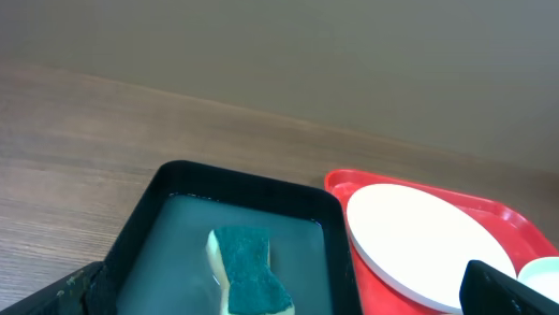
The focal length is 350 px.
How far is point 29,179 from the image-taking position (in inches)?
13.65

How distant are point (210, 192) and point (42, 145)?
20.4cm

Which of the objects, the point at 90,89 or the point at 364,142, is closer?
the point at 90,89

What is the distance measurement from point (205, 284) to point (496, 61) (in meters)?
0.583

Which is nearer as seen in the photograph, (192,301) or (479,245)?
(192,301)

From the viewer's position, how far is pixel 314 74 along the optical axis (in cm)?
59.1

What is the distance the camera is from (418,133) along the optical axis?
2.133ft

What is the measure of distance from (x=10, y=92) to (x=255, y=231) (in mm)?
417

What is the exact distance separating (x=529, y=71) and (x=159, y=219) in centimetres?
63.7

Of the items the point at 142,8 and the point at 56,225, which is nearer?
the point at 56,225

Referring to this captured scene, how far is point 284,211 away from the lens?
1.234 feet

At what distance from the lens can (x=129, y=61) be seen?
0.581 m

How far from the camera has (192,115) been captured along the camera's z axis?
0.552 m

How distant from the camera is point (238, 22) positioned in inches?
21.51

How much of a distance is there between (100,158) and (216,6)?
0.289m

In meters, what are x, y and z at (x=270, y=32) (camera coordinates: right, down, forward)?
(-0.014, -0.198, 0.555)

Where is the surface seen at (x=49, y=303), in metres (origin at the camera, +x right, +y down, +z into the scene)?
(-0.047, 0.030, 0.073)

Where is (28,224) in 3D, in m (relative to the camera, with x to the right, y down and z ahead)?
(-0.213, 0.056, 0.298)

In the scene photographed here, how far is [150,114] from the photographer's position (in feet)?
1.719

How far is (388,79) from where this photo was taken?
59.4 cm

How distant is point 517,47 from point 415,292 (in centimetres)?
48.2

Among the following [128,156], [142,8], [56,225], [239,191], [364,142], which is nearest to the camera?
[56,225]

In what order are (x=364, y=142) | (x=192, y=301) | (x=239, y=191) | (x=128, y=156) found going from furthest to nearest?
(x=364, y=142) > (x=128, y=156) > (x=239, y=191) > (x=192, y=301)
